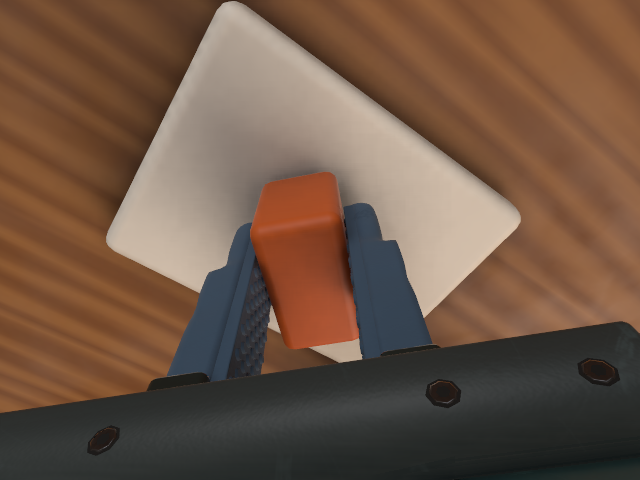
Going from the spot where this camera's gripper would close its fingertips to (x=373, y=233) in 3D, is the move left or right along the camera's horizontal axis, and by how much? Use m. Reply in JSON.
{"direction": "right", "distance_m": 0.021}

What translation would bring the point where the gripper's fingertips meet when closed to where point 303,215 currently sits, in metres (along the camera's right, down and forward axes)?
(-0.001, -0.006, -0.033)

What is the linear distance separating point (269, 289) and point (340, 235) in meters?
0.03

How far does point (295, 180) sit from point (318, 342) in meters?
0.06

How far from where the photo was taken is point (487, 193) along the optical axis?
16.1 centimetres

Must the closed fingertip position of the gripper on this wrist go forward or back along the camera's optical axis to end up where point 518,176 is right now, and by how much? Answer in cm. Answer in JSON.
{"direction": "forward", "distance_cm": 2.2}

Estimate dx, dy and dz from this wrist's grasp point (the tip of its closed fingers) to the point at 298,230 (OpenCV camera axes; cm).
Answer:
(-0.2, -0.1, -3.5)

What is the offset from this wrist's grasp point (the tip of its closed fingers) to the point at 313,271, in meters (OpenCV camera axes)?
(0.002, 0.011, -0.028)

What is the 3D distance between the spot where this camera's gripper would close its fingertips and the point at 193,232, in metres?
0.05

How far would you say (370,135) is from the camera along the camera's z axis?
0.15 metres

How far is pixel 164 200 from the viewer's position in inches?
6.25

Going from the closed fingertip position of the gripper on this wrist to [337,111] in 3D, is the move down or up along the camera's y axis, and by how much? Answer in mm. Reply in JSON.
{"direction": "up", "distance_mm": 43}

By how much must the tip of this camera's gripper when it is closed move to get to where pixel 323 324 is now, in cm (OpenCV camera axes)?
(0.5, 2.9, -1.8)

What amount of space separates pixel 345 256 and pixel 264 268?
25 millimetres

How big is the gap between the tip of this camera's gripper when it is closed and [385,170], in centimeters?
3.8

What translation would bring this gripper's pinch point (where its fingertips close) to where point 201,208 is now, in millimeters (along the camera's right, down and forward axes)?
(-42, -11, 8)

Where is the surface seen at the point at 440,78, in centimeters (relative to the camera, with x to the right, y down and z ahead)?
(4.6, -6.1, 15.5)

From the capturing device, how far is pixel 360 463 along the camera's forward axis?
2.00 inches

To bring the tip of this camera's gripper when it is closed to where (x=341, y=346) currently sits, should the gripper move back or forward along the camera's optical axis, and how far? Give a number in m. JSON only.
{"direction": "forward", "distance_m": 0.044}

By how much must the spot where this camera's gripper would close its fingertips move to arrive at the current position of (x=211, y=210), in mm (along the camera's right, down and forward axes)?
(-38, -10, 8)
